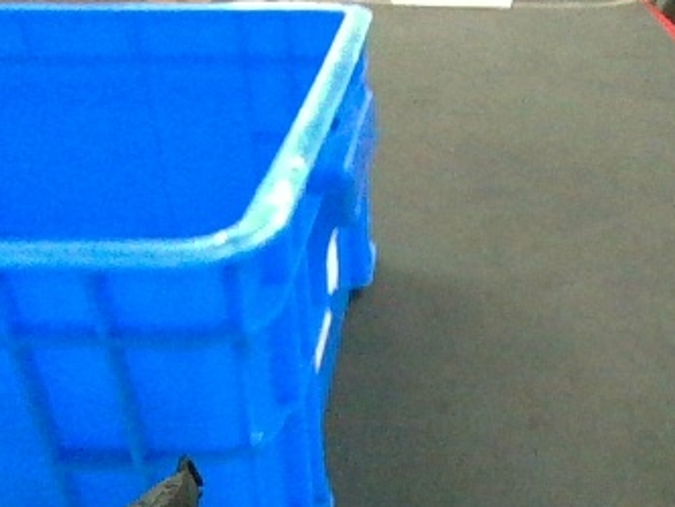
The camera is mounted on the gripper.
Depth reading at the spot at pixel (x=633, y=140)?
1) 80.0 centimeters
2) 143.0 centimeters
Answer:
1
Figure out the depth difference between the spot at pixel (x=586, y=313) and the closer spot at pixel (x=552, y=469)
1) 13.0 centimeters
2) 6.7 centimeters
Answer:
1
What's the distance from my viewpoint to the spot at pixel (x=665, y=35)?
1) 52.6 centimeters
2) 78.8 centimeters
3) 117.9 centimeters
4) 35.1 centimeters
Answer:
3
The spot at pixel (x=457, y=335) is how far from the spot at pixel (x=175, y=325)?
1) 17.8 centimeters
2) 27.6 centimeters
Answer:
2
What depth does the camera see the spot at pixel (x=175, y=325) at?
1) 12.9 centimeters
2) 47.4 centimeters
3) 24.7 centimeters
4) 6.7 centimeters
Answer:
3
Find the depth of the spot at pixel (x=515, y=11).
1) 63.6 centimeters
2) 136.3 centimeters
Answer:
2
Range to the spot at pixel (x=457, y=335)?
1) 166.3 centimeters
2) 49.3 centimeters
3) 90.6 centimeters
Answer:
2
